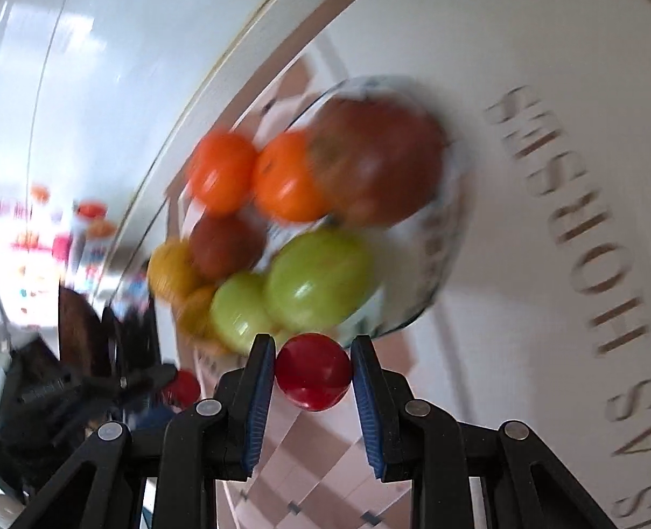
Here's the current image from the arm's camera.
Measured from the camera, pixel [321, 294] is 16.9 centimetres away.
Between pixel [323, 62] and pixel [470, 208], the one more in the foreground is pixel [470, 208].
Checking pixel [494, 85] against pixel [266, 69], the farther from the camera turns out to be pixel [266, 69].
